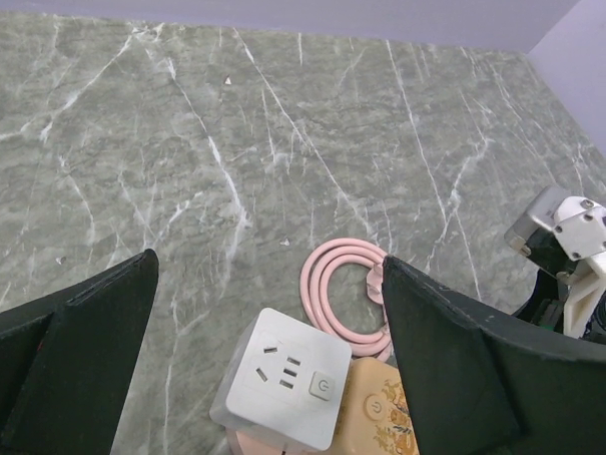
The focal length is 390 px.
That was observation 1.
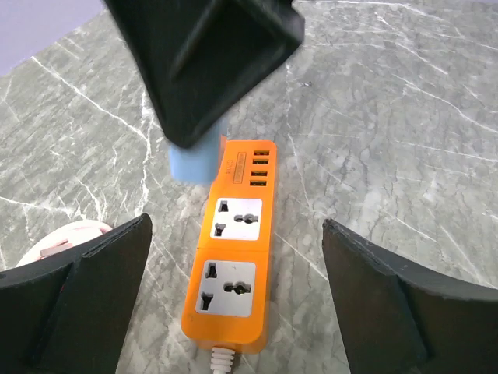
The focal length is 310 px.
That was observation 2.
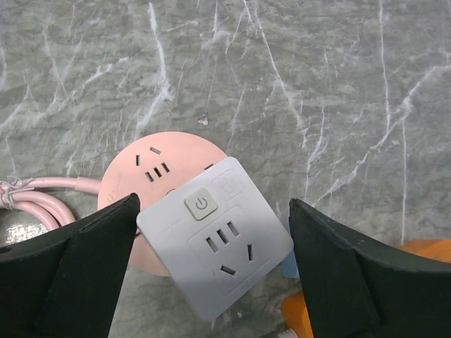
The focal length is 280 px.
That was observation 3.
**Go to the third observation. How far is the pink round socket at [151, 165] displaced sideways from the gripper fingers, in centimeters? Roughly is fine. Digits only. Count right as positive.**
-4

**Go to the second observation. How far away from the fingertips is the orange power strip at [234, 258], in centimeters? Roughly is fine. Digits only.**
6

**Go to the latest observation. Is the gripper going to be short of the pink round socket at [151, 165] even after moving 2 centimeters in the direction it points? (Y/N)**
Y.

